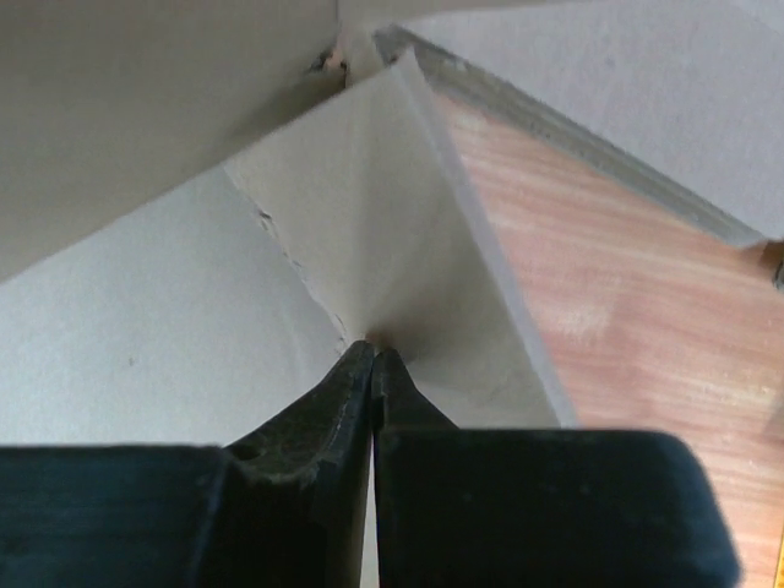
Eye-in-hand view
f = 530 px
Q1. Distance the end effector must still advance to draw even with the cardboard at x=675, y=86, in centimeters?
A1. 5.2 cm

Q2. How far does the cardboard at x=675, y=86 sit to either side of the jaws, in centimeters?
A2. right by 8.2 cm

